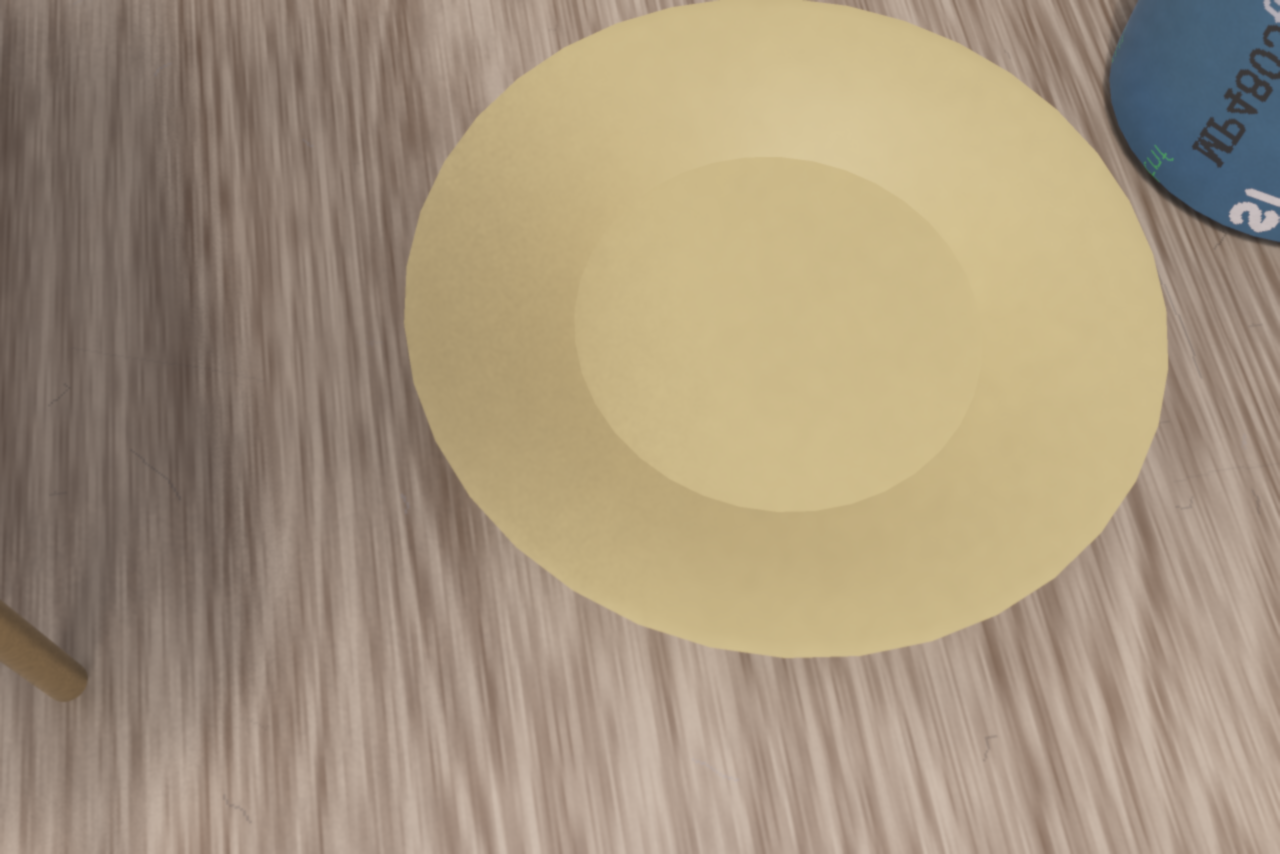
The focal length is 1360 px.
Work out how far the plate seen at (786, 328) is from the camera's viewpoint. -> 291 mm
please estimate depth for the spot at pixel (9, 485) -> 275 mm
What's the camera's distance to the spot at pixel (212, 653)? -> 261 mm
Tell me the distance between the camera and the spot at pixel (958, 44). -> 308 mm
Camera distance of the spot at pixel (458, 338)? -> 275 mm
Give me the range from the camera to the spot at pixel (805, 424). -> 281 mm
